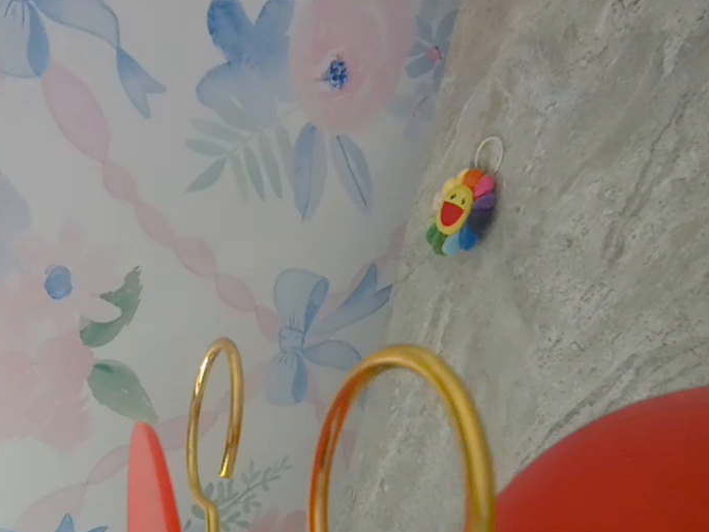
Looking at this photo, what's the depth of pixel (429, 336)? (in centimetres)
65.6cm
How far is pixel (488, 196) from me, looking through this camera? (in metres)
0.602m
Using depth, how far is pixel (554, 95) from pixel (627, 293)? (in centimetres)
16.1cm
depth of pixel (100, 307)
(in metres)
0.645m
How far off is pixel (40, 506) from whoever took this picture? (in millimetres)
648mm
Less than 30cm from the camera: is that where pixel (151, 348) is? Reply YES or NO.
NO
